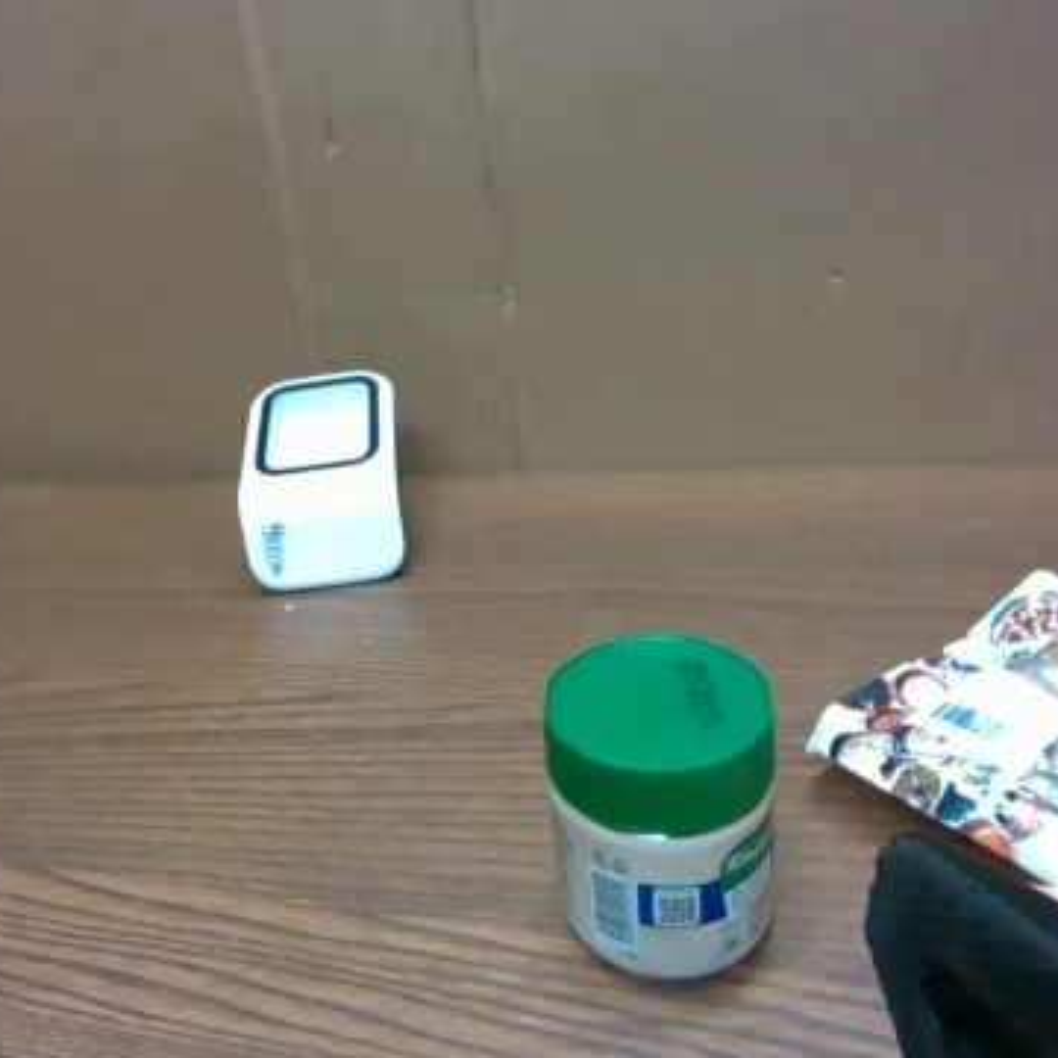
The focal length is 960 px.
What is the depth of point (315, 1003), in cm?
29.7
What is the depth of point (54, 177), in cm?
67.6
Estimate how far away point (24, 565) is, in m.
0.642
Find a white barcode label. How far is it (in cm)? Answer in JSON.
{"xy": [612, 894], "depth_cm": 27.3}
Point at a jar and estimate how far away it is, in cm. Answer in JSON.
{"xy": [656, 703], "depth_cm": 27.4}
